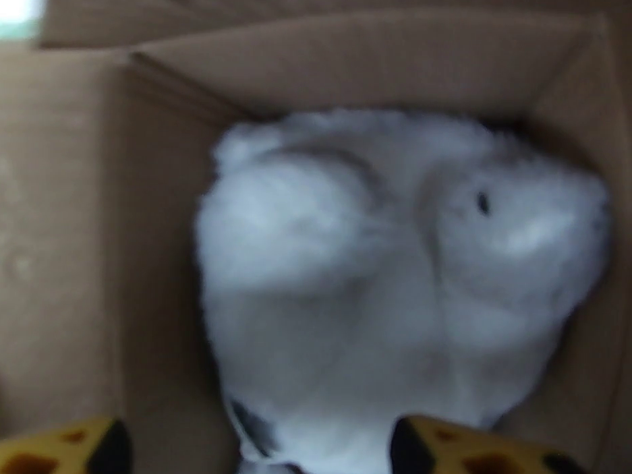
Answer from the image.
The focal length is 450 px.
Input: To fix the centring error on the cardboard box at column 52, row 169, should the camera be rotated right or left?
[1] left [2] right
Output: [1]
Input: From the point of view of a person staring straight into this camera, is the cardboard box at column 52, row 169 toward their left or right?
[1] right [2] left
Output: [1]
